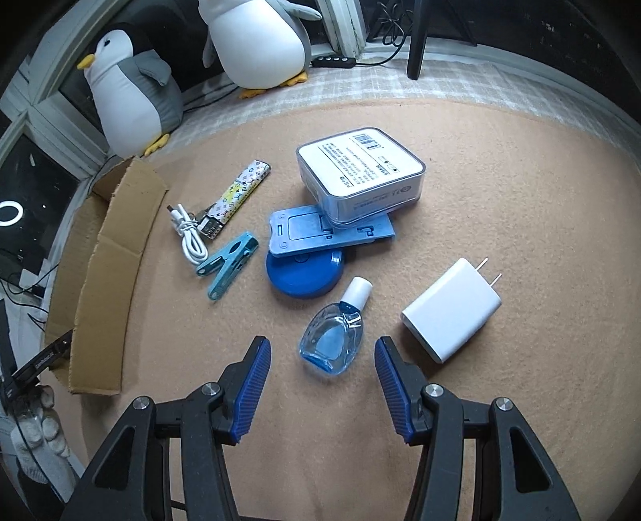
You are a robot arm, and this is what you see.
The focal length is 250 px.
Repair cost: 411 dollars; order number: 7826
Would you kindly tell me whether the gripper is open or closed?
It is open.
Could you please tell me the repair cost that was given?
411 dollars
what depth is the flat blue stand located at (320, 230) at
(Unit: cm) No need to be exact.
Roughly 15 cm
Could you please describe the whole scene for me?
A brown surface holds a group of small items, including a clear plastic case, some blue objects, a little bottle, a white plug adapter, a patterned lighter-like item and a white cord. An open cardboard box sits to the left, and two penguin figures stand at the back on a checked surface. Black gripper fingers with blue pads reach in from the bottom.
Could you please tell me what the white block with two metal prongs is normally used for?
It is normally plugged into a wall socket to power or charge a device.
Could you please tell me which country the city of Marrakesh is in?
Morocco
